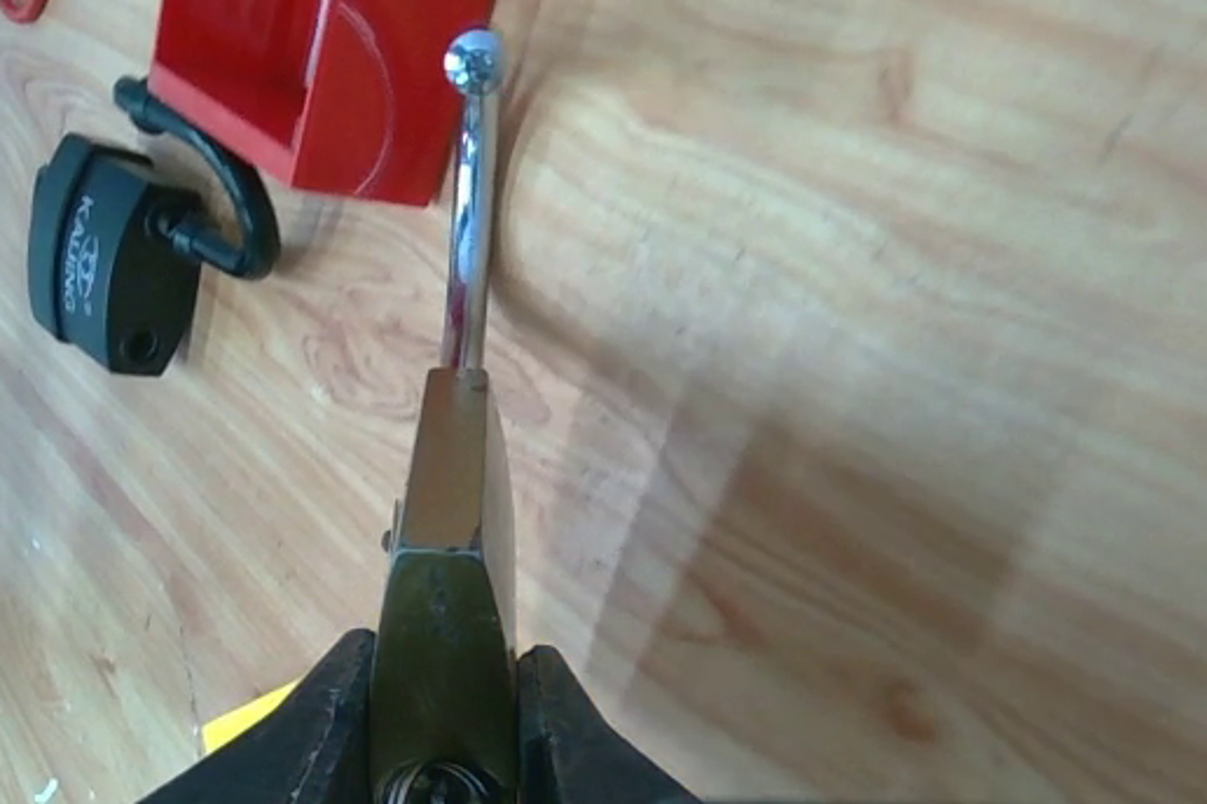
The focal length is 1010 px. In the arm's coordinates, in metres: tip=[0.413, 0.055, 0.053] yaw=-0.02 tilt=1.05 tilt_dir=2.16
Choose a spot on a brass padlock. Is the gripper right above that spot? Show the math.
Brass padlock: pixel (447, 566)
Where the gripper would land: (615, 624)
Gap right in the picture ~ 0.025 m (as if seen from straight overhead; perspective puts the point's pixel left of the landing spot)
Gap up in the picture ~ 0.017 m
Picture right, in the arm's axes = (cos(yaw), sin(yaw)) = (cos(-0.02), sin(-0.02)) = (1.000, -0.020)
Picture up, in the arm's axes = (-sin(yaw), cos(yaw)) = (0.020, 1.000)
Move = gap right * picture right + gap up * picture up = 0.025 * (1.000, -0.020) + 0.017 * (0.020, 1.000) = (0.025, 0.017) m
Target = tip + move = (0.413, 0.055) + (0.025, 0.017) = (0.438, 0.072) m
Length of the move = sqrt(0.025**2 + 0.017**2) = 0.030 m
Lined up (within 0.02 m)? 0.030 >= 0.02, so no
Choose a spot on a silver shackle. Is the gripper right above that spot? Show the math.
Silver shackle: pixel (471, 192)
Where the gripper would land: (615, 624)
Gap right in the picture ~ -0.025 m
Gap up in the picture ~ 0.077 m
Picture right, in the arm's axes = (cos(yaw), sin(yaw)) = (cos(-0.02), sin(-0.02)) = (1.000, -0.020)
Picture up, in the arm's axes = (-sin(yaw), cos(yaw)) = (0.020, 1.000)
Move = gap right * picture right + gap up * picture up = -0.025 * (1.000, -0.020) + 0.077 * (0.020, 1.000) = (-0.023, 0.077) m
Target = tip + move = (0.413, 0.055) + (-0.023, 0.077) = (0.390, 0.132) m
Length of the move = sqrt((-0.023)**2 + 0.077**2) = 0.080 m
Lined up (within 0.02 m)? 0.080 >= 0.02, so no
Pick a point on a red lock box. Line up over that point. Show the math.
Red lock box: pixel (319, 75)
Where the gripper would land: (615, 624)
Gap right in the picture ~ -0.038 m
Gap up in the picture ~ 0.094 m
Picture right, in the arm's axes = (cos(yaw), sin(yaw)) = (cos(-0.02), sin(-0.02)) = (1.000, -0.020)
Picture up, in the arm's axes = (-sin(yaw), cos(yaw)) = (0.020, 1.000)
Move = gap right * picture right + gap up * picture up = -0.038 * (1.000, -0.020) + 0.094 * (0.020, 1.000) = (-0.036, 0.095) m
Target = tip + move = (0.413, 0.055) + (-0.036, 0.095) = (0.377, 0.150) m
Length of the move = sqrt((-0.036)**2 + 0.095**2) = 0.102 m
Lined up before the move (within 0.02 m)? 0.102 >= 0.02, so no
